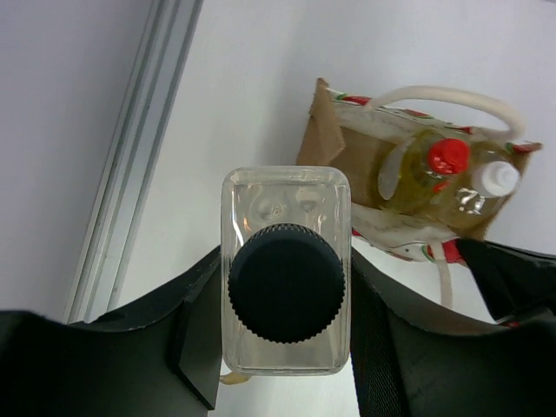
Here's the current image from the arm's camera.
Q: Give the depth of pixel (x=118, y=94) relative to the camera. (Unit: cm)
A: roughly 50.3 centimeters
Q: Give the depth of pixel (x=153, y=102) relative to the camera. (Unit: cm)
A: roughly 49.7 centimeters
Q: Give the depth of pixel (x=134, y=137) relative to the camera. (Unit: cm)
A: roughly 49.9 centimeters
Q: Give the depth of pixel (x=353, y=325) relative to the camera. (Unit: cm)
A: roughly 11.0 centimeters
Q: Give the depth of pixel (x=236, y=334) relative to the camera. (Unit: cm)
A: roughly 12.1 centimeters
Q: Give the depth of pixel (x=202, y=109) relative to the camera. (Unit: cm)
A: roughly 48.3 centimeters
